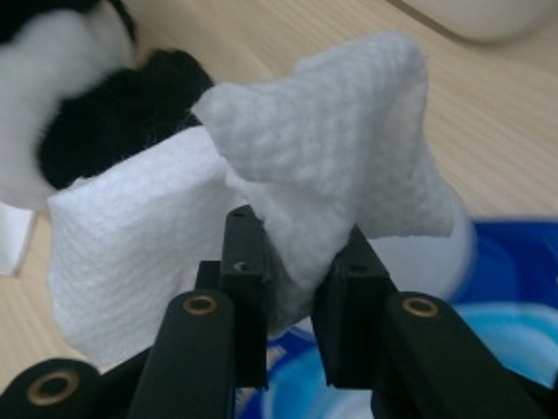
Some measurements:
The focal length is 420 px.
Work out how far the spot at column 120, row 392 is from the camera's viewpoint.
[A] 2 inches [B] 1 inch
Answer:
A
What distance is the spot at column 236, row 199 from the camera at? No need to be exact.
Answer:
4 inches.
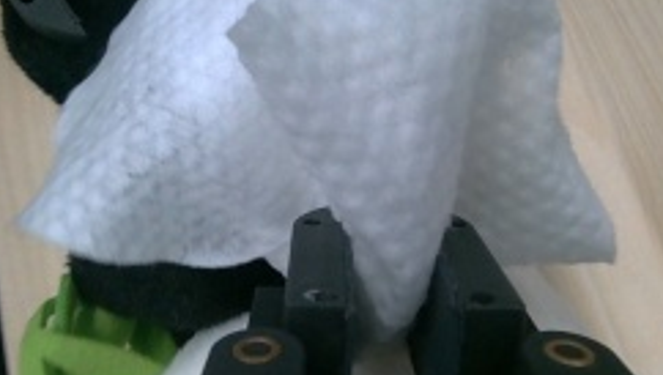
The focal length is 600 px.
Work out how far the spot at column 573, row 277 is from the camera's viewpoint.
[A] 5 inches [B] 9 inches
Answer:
B
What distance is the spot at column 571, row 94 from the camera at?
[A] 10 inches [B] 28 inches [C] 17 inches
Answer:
A
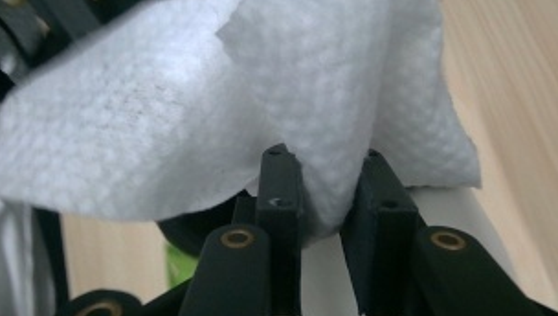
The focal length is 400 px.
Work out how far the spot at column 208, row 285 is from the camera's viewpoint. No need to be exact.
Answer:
2 inches.
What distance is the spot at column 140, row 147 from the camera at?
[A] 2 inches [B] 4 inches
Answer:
B
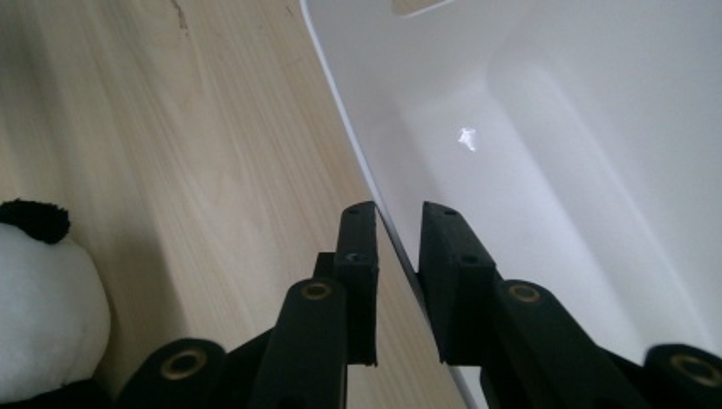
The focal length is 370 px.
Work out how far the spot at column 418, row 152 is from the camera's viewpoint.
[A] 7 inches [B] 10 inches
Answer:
B
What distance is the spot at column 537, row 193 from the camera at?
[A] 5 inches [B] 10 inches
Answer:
B
